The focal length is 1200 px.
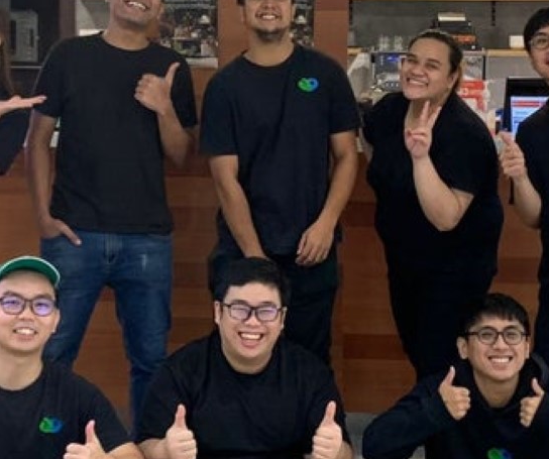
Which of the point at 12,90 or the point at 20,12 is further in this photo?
the point at 20,12

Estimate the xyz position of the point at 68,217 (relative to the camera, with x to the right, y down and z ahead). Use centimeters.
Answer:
(-60, -3, 345)

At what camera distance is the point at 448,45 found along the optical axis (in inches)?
132

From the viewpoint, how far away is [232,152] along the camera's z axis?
3.36m

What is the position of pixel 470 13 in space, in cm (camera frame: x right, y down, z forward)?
(133, -146, 815)

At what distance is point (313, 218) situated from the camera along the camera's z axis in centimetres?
340

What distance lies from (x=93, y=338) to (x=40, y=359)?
142 cm

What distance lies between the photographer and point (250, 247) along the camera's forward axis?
3358 mm

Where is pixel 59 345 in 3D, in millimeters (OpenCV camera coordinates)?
(-621, 334, 3450)

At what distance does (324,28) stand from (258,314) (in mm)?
1580

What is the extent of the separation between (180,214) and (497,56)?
4.44m

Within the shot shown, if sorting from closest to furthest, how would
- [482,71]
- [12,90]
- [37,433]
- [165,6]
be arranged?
[37,433], [12,90], [165,6], [482,71]

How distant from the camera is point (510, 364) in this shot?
9.48ft

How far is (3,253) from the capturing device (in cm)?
418

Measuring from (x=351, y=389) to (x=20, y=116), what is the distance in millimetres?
1660

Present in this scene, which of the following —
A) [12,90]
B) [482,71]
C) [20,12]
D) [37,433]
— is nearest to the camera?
[37,433]

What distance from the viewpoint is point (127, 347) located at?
11.8 feet

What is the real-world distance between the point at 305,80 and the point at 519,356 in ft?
3.28

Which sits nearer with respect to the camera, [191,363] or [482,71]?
[191,363]

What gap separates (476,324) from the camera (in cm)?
290

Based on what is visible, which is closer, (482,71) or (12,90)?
(12,90)

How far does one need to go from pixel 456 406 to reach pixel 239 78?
3.67 feet

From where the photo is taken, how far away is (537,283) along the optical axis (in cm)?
427
